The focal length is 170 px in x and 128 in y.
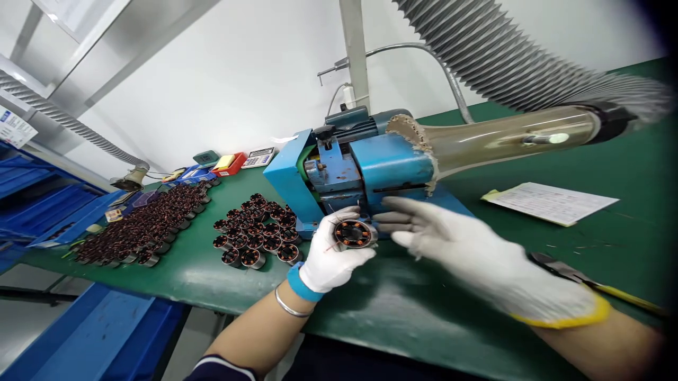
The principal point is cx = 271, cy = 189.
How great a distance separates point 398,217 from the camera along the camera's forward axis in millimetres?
224

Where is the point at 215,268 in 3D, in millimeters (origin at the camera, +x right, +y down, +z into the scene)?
(-141, 262, 418)

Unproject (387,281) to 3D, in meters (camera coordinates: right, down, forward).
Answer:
(0.241, 0.253, 0.346)

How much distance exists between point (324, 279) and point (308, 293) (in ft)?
0.128

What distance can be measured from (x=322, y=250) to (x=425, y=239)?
108 mm

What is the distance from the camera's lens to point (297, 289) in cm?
22.1

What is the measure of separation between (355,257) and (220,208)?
0.593m

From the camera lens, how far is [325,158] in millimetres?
301

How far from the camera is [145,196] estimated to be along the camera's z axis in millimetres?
1002

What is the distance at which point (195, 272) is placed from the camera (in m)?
0.430

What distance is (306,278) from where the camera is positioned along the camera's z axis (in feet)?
0.727

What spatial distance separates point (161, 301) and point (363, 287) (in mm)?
533

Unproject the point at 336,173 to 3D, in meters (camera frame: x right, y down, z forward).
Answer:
(0.103, -0.036, 0.263)

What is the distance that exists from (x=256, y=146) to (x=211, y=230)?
0.648m

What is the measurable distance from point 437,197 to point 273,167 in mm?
284

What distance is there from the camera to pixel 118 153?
98.3 cm

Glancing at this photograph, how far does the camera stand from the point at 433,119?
0.629 meters

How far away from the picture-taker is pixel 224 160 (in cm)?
92.3

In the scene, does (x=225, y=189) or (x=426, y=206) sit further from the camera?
(x=225, y=189)
